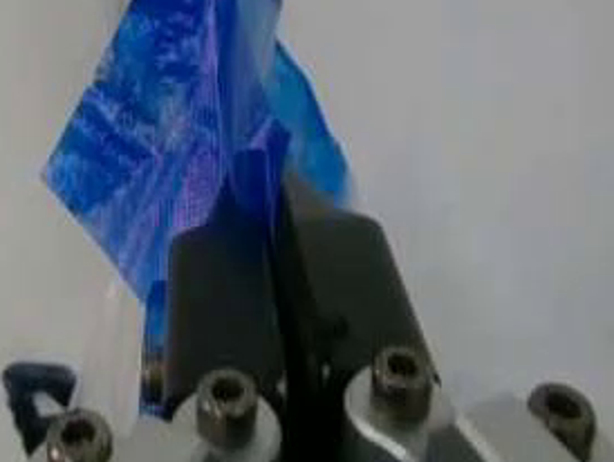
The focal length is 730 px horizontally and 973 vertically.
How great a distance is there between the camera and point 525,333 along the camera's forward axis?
12.85 inches

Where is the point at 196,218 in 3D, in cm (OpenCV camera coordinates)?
(-1.9, -0.2, 12.5)

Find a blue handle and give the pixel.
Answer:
[180,90]

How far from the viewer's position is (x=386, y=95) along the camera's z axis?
322mm

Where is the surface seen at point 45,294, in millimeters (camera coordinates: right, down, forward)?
(-145, 27, 388)

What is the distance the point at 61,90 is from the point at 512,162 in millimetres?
216

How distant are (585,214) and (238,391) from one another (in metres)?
0.253

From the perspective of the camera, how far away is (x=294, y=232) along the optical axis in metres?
0.114

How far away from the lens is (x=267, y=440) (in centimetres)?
8.6

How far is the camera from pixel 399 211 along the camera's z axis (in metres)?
0.330

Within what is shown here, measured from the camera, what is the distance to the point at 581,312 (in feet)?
1.046

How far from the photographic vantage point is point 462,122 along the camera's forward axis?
0.316m

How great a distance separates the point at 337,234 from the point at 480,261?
22.2cm

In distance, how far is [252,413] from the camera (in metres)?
0.086

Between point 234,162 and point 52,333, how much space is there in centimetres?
30.2
